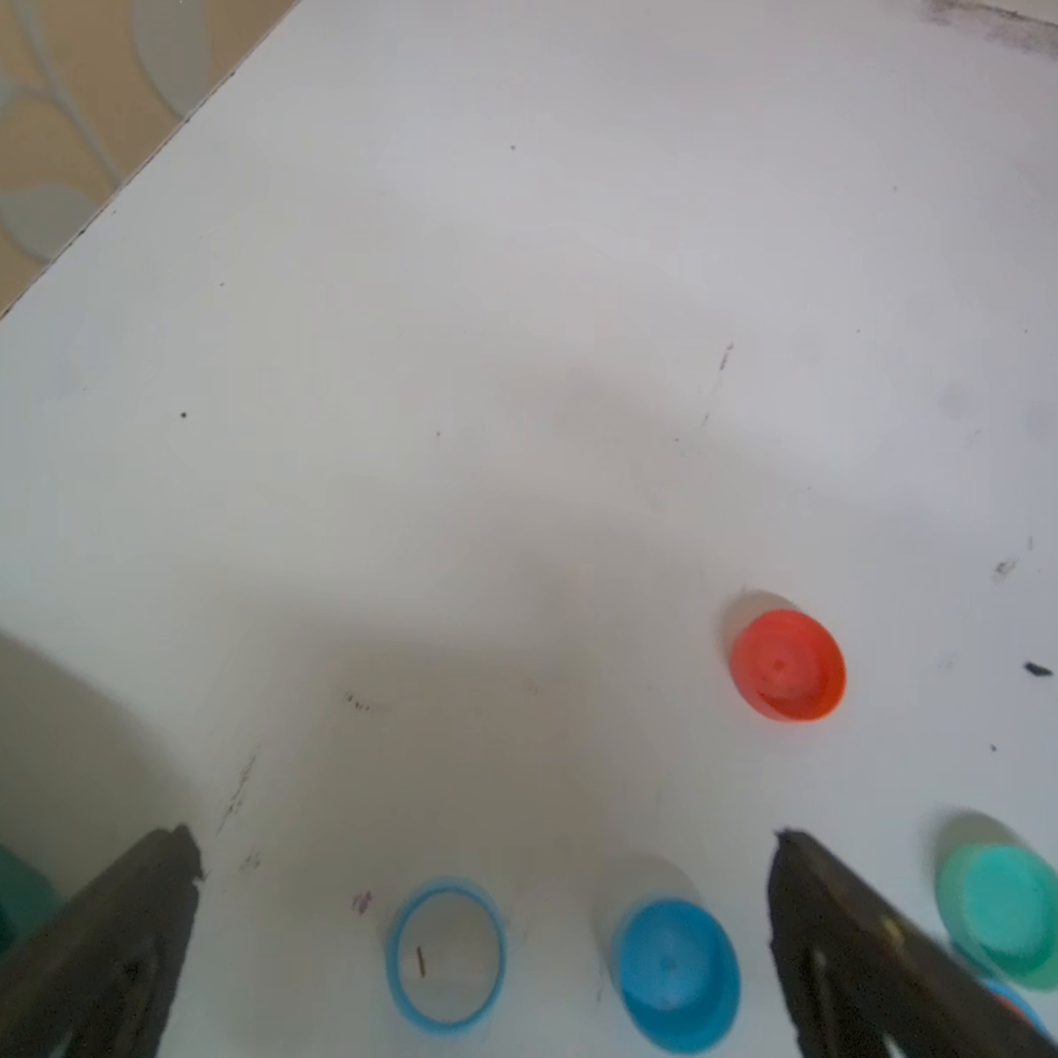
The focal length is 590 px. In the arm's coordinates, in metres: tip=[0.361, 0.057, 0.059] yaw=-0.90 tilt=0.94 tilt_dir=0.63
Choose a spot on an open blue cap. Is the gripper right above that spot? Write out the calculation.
Open blue cap: at (444, 958)
Where the gripper would land: (466, 852)
Gap right in the image ≈ -0.005 m
Gap up in the image ≈ -0.019 m
Image right, in the arm's axes = (cos(yaw), sin(yaw)) = (cos(-0.90), sin(-0.90)) = (0.622, -0.783)
Image up, in the arm's axes = (-sin(yaw), cos(yaw)) = (0.783, 0.622)
Move = gap right · image right + gap up · image up = -0.005 · (0.622, -0.783) + (-0.019) · (0.783, 0.622) = (-0.018, -0.008) m
Target = tip + move = (0.361, 0.057) + (-0.018, -0.008) = (0.343, 0.049) m
Length of the move = √((-0.018)² + (-0.008)²) = 0.01970 m
Lined up (within 0.02 m)? 0.01970 < 0.02, so yes
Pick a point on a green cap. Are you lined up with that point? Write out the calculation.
Green cap: at (1010, 917)
Where the gripper would land: (466, 852)
Gap right in the image ≈ 0.125 m
Gap up in the image ≈ -0.013 m
Image right, in the arm's axes = (cos(yaw), sin(yaw)) = (cos(-0.90), sin(-0.90)) = (0.622, -0.783)
Image up, in the arm's axes = (-sin(yaw), cos(yaw)) = (0.783, 0.622)
Move = gap right · image right + gap up · image up = 0.125 · (0.622, -0.783) + (-0.013) · (0.783, 0.622) = (0.068, -0.106) m
Target = tip + move = (0.361, 0.057) + (0.068, -0.106) = (0.429, -0.049) m
Length of the move = √(0.068² + (-0.106)²) = 0.126 m
Lined up (within 0.02 m)? 0.126 ≥ 0.02, so no
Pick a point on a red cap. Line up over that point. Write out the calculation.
Red cap: at (788, 667)
Where the gripper would land: (466, 852)
Gap right in the image ≈ 0.084 m
Gap up in the image ≈ 0.040 m
Image right, in the arm's axes = (cos(yaw), sin(yaw)) = (cos(-0.90), sin(-0.90)) = (0.622, -0.783)
Image up, in the arm's axes = (-sin(yaw), cos(yaw)) = (0.783, 0.622)
Move = gap right · image right + gap up · image up = 0.084 · (0.622, -0.783) + 0.040 · (0.783, 0.622) = (0.084, -0.041) m
Target = tip + move = (0.361, 0.057) + (0.084, -0.041) = (0.445, 0.016) m
Length of the move = √(0.084² + (-0.041)²) = 0.093 m
Lined up before moving (within 0.02 m)? 0.093 ≥ 0.02, so no
